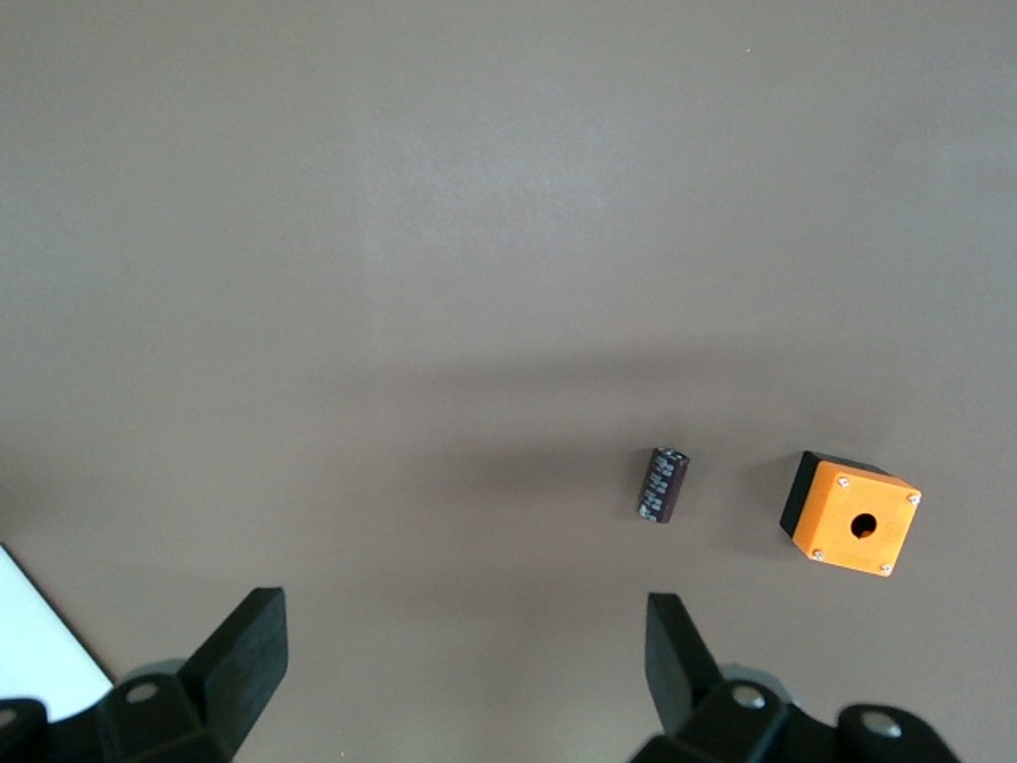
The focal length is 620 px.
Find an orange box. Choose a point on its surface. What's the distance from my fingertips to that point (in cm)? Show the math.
Where the fingertips would meet: at (472, 607), depth ≈ 16.4 cm
Orange box: at (854, 512), depth ≈ 49.2 cm
Ahead = object depth - fingertip depth = 49.2 - 16.4 = 32.8 cm
Right of the fingertips ≈ 28.6 cm
Down from the fingertips ≈ 4.4 cm
Distance = √(ahead² + right² + down²) = √(32.8² + 28.6² + 4.4²) = 43.7 cm
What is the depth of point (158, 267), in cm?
54.0
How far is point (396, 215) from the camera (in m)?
0.522
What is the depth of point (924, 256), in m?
0.510
